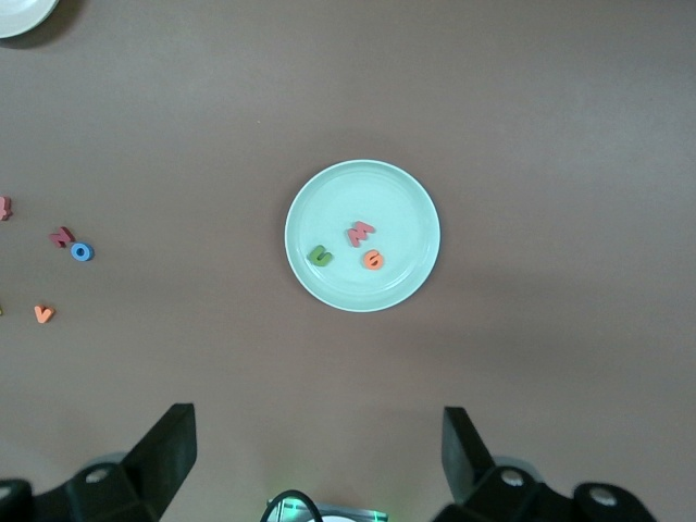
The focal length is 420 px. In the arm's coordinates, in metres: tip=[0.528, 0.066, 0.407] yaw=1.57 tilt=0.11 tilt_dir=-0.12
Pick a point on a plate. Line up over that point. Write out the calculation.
Plate: pixel (371, 193)
Where the gripper would land: (343, 238)
Offset right in the image ≈ 0.037 m
Offset up in the image ≈ 0.060 m
Image right, in the arm's axes = (cos(yaw), sin(yaw)) = (cos(1.57), sin(1.57)) = (0.001, 1.000)
Image up, in the arm's axes = (-sin(yaw), cos(yaw)) = (-1.000, 0.001)
Move = offset right × image right + offset up × image up = 0.037 × (0.001, 1.000) + 0.060 × (-1.000, 0.001) = (-0.060, 0.037) m
New position = tip + move = (0.528, 0.066) + (-0.060, 0.037) = (0.468, 0.103) m
Distance to move = √((-0.060)² + 0.037²) = 0.070 m
Lined up before the move (within 0.02 m)? 0.070 ≥ 0.02, so no
